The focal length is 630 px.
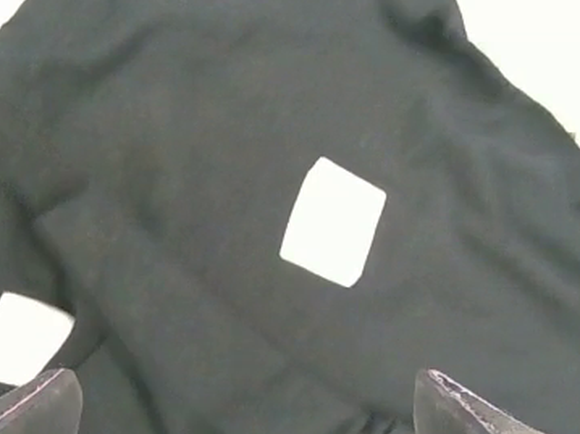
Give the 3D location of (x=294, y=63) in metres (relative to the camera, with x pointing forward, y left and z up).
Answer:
(0.322, -0.002, 0.075)

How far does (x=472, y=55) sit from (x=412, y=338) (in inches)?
6.80

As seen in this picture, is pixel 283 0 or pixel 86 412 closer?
pixel 86 412

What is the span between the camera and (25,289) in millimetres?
251

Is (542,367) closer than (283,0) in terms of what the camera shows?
No

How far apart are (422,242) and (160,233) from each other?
0.159 meters

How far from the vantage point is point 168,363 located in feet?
0.929

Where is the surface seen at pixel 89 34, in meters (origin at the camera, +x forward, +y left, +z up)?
(0.268, 0.084, 0.075)

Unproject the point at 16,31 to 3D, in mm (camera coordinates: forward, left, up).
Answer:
(253, 108, 73)

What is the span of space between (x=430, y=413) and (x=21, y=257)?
0.185m

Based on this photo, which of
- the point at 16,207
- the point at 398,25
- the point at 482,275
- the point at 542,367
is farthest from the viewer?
the point at 542,367

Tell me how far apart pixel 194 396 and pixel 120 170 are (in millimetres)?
109

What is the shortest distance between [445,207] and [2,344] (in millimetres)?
251

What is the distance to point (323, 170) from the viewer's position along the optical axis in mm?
330

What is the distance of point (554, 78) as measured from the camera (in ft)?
1.415

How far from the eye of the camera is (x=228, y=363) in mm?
299

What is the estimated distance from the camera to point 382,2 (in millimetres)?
352

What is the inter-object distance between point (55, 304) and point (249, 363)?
98mm

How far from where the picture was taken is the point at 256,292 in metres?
0.308

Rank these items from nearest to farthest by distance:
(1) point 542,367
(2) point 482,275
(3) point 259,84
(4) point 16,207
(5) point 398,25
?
(4) point 16,207, (3) point 259,84, (5) point 398,25, (2) point 482,275, (1) point 542,367

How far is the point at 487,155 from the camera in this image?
396 mm

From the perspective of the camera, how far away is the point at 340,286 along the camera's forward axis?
1.099ft

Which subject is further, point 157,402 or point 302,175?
point 302,175
